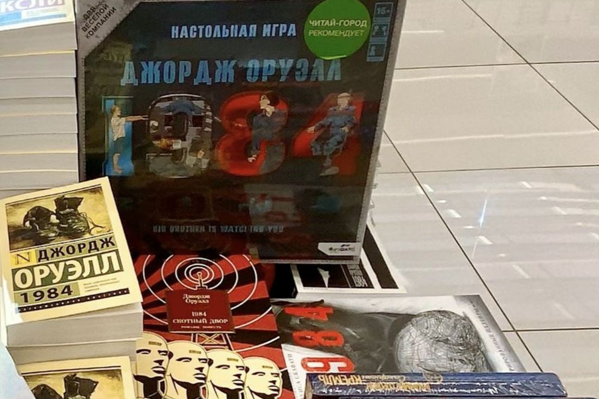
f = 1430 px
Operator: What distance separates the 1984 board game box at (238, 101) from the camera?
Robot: 50.5 inches
